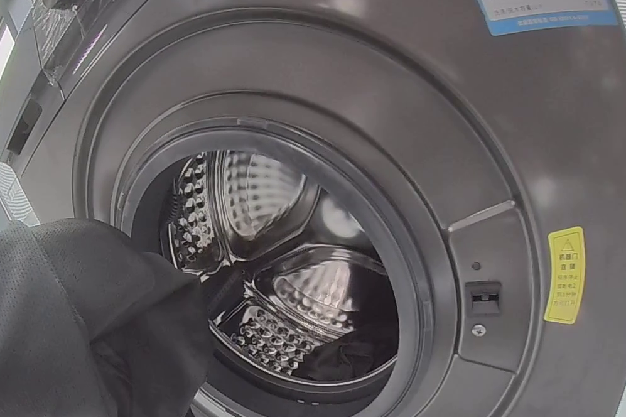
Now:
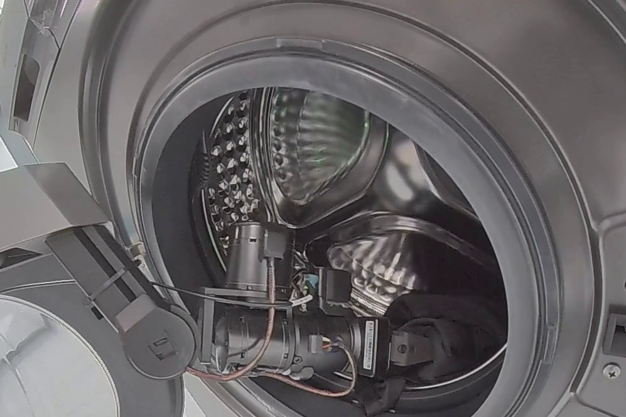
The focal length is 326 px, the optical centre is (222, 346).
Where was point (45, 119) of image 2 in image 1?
[39, 156]
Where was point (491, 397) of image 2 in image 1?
[396, 368]
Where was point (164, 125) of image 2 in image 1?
[149, 171]
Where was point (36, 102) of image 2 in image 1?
[32, 139]
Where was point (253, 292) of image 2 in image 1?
moved
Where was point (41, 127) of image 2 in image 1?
[33, 161]
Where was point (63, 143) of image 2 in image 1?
[54, 177]
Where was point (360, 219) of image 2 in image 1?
[300, 252]
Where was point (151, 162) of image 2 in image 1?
[134, 199]
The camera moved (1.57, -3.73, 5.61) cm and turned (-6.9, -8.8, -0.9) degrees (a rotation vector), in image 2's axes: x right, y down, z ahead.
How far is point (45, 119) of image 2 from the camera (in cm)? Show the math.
In image 1: (39, 156)
Lens distortion: too large to triangulate
Estimated depth ≈ 26.1 cm
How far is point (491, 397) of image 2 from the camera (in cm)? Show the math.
In image 1: (396, 368)
Lens distortion: too large to triangulate
Estimated depth ≈ 14.4 cm
